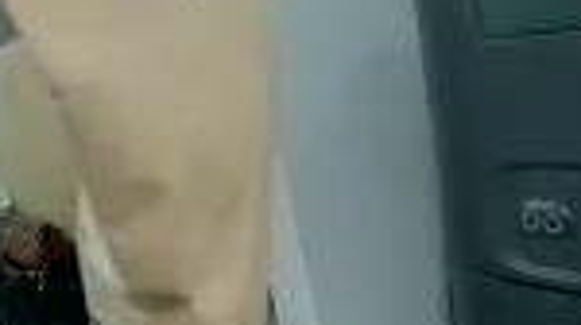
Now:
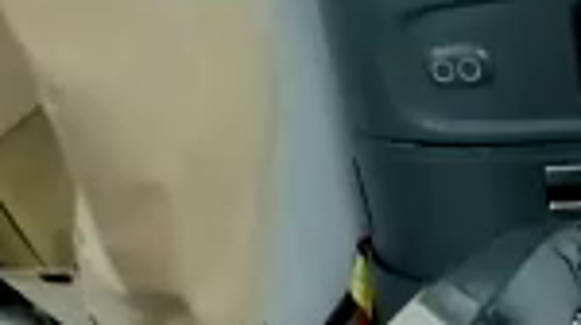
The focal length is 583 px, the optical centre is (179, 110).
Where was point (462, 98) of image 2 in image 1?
[545, 247]
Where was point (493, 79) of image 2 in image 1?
[573, 235]
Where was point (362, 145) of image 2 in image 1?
[457, 272]
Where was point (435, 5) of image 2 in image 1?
[531, 164]
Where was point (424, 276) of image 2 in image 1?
out of view
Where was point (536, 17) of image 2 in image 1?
out of view
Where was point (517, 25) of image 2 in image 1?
out of view
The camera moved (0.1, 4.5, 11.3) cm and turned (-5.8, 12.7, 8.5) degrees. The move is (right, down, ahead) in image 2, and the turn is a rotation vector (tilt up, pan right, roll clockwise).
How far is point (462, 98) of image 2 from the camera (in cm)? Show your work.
Same point in image 1: (545, 247)
Lens distortion: too large to triangulate
Depth ≈ 50.6 cm
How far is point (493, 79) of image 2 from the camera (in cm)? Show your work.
Same point in image 1: (573, 235)
Lens distortion: too large to triangulate
Depth ≈ 47.9 cm
